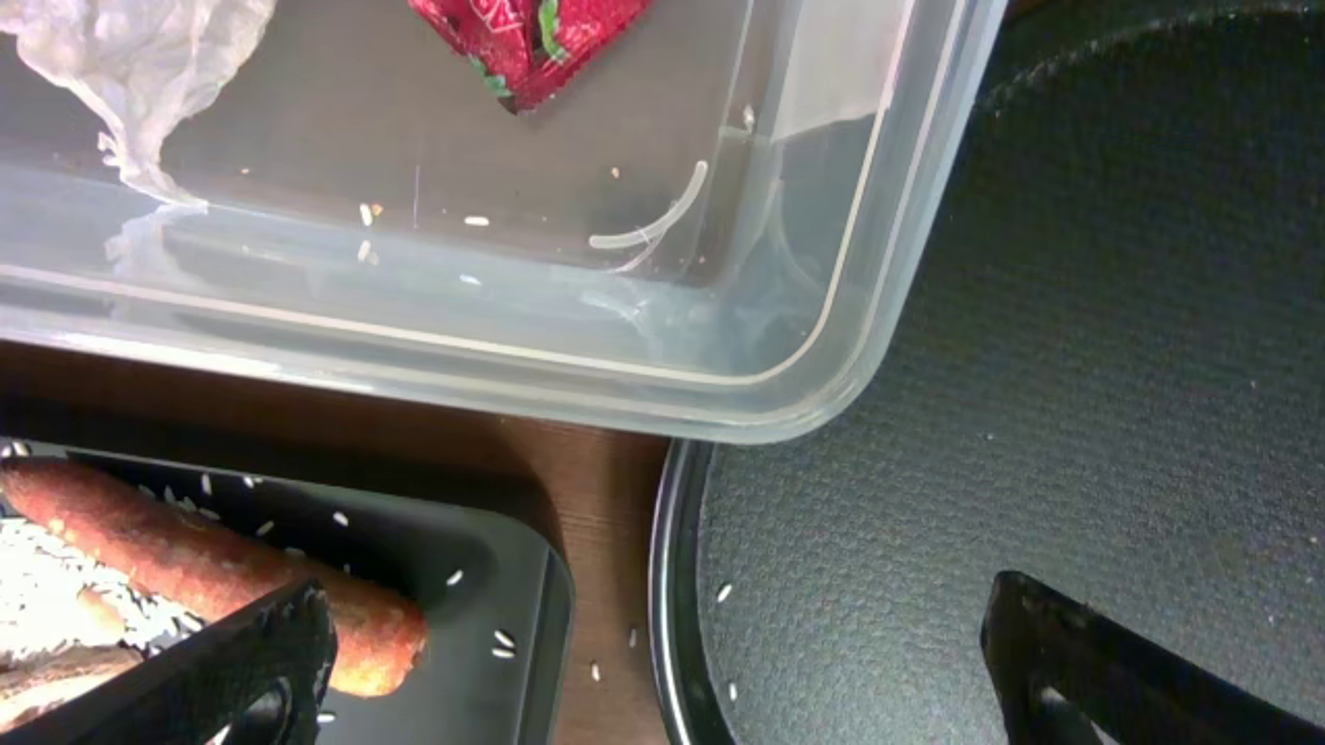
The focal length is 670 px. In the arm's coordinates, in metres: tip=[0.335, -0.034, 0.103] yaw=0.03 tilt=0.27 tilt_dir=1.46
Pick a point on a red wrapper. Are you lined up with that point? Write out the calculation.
Red wrapper: at (526, 40)
Spot straight below the gripper: (645, 419)
Gap right in the image ≈ -0.031 m
Gap up in the image ≈ 0.100 m
Image right, in the arm's axes = (cos(yaw), sin(yaw)) = (cos(0.03), sin(0.03)) = (1.000, 0.030)
Image up, in the arm's axes = (-sin(yaw), cos(yaw)) = (-0.030, 1.000)
Move = gap right × image right + gap up × image up = -0.031 × (1.000, 0.030) + 0.100 × (-0.030, 1.000) = (-0.034, 0.099) m
Target = tip + move = (0.335, -0.034) + (-0.034, 0.099) = (0.301, 0.065) m
Distance to move = √((-0.034)² + 0.099²) = 0.105 m
Lined up (within 0.02 m)? 0.105 ≥ 0.02, so no
